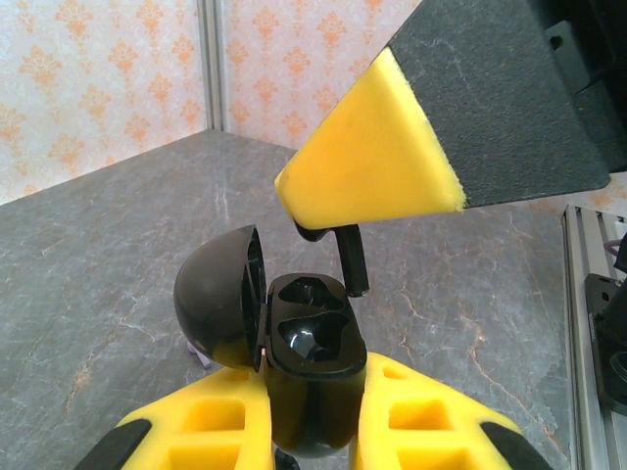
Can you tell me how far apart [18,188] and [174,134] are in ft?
1.047

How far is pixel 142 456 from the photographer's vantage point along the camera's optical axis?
53 mm

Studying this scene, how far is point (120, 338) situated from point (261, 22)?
65.3 cm

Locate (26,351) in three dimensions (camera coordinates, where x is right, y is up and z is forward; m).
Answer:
(-0.244, -0.100, 0.330)

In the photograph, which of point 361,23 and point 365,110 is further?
point 361,23

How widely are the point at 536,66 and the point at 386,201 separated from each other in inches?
1.52

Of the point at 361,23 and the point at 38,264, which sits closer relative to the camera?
the point at 38,264

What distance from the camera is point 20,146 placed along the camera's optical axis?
557 millimetres

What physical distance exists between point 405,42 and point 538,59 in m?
0.027

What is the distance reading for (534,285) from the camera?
450 mm

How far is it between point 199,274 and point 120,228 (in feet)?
1.582

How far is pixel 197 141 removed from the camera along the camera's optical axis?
2.571 ft

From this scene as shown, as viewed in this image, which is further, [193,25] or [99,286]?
[193,25]

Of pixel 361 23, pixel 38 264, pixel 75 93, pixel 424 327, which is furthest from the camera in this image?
pixel 361 23

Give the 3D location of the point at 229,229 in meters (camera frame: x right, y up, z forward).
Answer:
(-0.105, 0.008, 0.512)

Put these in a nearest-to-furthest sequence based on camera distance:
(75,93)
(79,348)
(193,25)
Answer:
1. (79,348)
2. (75,93)
3. (193,25)

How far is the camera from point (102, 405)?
11.53 inches

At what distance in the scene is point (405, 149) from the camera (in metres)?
0.074

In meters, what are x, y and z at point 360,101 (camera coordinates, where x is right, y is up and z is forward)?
(0.010, 0.026, 0.075)

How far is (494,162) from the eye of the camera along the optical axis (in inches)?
2.94

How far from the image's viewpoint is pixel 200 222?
52.2 centimetres

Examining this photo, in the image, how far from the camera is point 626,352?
35.7 centimetres

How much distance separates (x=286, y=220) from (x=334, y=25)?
0.391 meters
